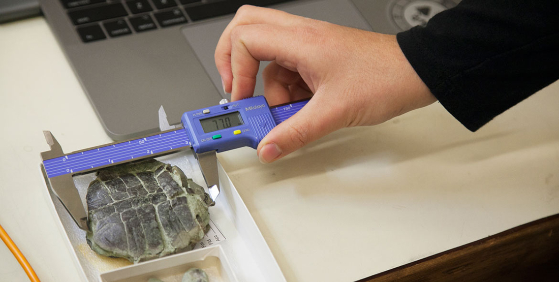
Prompt: Give me the range from the camera to the fossil turtle shell. Use mm. Leave out the unit.
Response: 442

Prompt: Can you tell how far the digital caliper is from the camera, in mm? Leave out the unit.
Response: 468

Prompt: Q: distance between the digital caliper at (x=168, y=141) and the fossil turtle shell at (x=145, y=212), in mm? Leave out the unit.
Response: 50

Prompt: Can you tell if the spot at (x=295, y=226) is more than 1000 millimeters away from the camera? (Y/N)
Response: N

Prompt: Find the distance between the spot at (x=84, y=67) and the camera. Use mm. Leave out the unit.
Response: 545

Prompt: What's the camera depth reading for the spot at (x=99, y=96), in mm? Leave out the unit.
Response: 526

